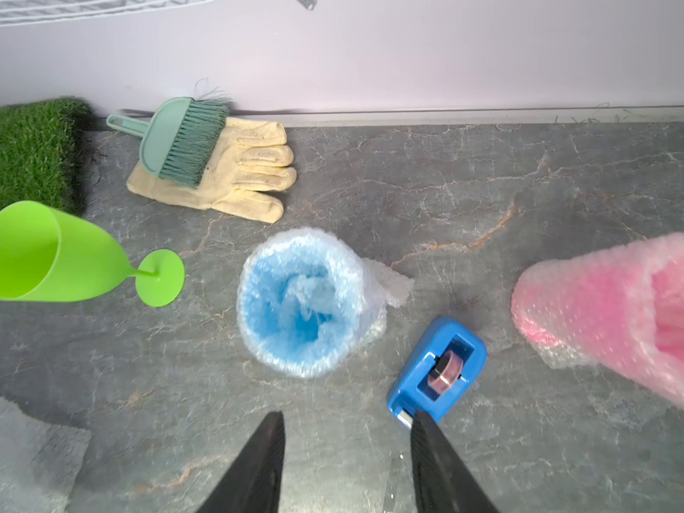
How far does the hand need to go straight ahead to be even with the blue tape dispenser?
Answer: ~16.1 centimeters
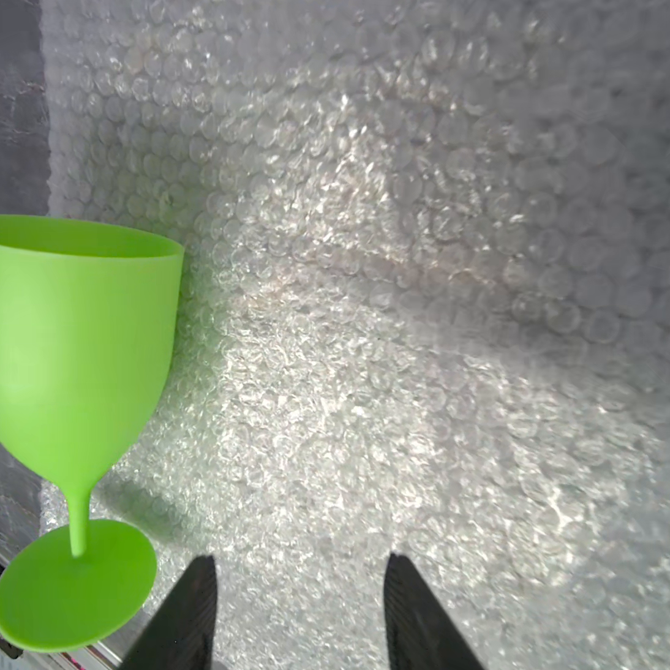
How far does the hand need to go straight ahead to be even with the bubble wrap sheet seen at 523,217?
Answer: ~7.5 centimeters
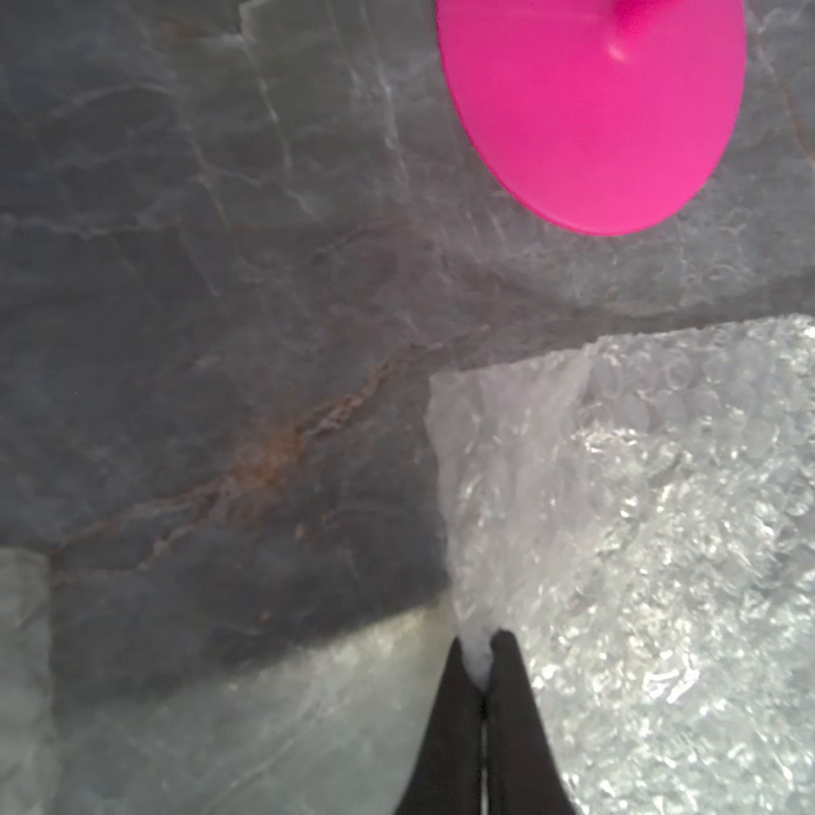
How far does the hand need to go straight ahead to be even with the bubble wrap seen at 781,528?
Answer: ~3.9 centimeters
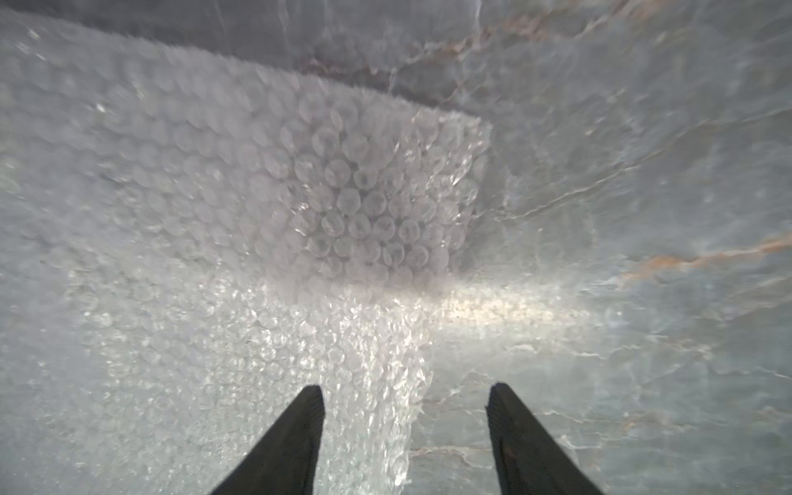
How far does the hand need to go straight ahead to be even with the bubble wrap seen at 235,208?
Answer: ~5.2 centimeters
